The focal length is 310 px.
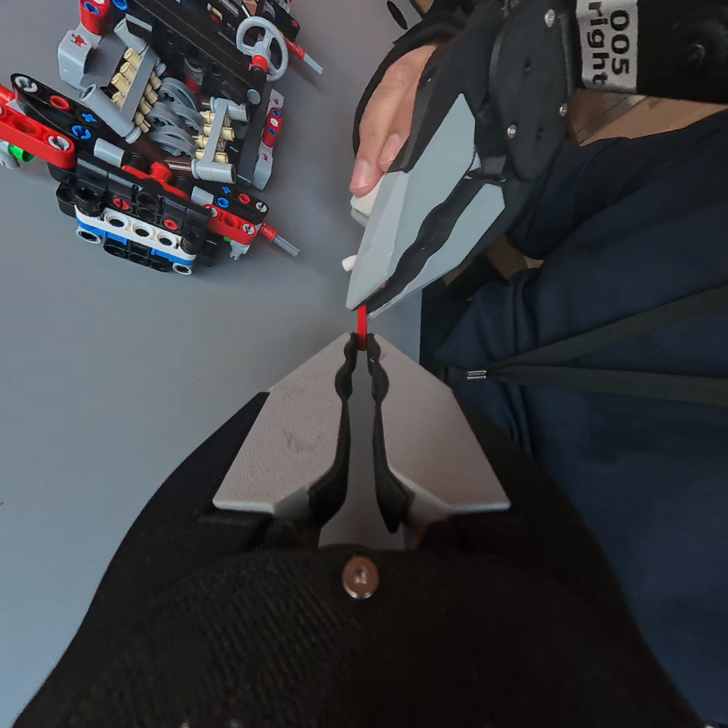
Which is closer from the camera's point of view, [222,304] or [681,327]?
[222,304]

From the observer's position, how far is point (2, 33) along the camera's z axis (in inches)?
4.93

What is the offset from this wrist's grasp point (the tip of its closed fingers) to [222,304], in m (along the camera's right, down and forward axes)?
(-0.071, -0.015, 0.001)

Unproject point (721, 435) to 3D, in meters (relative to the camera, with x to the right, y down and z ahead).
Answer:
(0.196, 0.039, 0.168)

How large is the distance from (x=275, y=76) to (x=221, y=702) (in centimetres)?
22.3

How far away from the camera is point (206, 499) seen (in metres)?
0.065

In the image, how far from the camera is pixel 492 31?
12.6cm

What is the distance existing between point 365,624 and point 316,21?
411mm

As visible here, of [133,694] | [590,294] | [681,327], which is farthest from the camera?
[590,294]

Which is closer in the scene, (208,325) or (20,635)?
(20,635)

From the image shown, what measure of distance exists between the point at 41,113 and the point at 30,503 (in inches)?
5.08

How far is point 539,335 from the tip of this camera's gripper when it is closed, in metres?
0.183

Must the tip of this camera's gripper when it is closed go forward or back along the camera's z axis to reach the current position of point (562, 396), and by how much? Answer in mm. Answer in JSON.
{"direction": "forward", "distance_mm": 72}

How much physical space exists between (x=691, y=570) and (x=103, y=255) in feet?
1.048

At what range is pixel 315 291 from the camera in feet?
0.630

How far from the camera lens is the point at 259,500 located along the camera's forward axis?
0.065m

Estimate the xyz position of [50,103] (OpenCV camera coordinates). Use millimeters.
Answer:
(-108, -90, 105)

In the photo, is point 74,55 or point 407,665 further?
point 74,55

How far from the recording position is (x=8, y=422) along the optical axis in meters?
0.099

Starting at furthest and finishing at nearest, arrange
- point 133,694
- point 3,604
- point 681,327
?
point 681,327 → point 3,604 → point 133,694

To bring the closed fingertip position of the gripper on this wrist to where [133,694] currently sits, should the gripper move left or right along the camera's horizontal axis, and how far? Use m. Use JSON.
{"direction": "left", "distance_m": 0.029}

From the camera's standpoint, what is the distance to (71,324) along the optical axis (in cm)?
11.5

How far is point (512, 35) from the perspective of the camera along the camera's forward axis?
12.7 cm

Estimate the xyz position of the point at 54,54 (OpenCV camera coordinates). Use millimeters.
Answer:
(-137, -137, 135)

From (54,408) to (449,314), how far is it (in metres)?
0.301

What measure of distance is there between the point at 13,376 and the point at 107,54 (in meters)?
0.147

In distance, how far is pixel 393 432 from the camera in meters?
0.082
